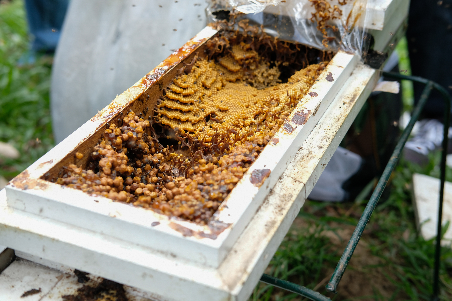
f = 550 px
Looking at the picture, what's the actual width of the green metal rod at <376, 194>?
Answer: 1.1 centimeters
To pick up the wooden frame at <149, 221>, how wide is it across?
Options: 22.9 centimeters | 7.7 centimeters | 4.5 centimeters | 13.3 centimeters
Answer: 22.9 centimeters
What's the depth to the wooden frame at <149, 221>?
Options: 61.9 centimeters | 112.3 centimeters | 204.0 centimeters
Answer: 61.9 centimeters
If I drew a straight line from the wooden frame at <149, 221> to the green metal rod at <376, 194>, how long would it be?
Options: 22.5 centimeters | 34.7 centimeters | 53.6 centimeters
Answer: 34.7 centimeters
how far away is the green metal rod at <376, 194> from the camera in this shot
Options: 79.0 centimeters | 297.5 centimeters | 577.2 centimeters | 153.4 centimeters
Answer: 79.0 centimeters
